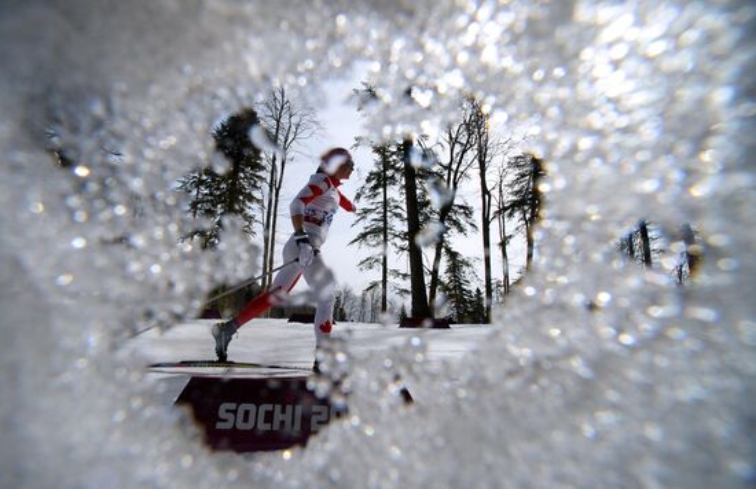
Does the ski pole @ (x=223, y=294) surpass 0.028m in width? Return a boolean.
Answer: False
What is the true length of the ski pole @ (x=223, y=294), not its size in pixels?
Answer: 1.19m
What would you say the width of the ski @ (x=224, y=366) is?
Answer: 0.05m
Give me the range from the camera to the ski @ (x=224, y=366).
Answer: 4.31m
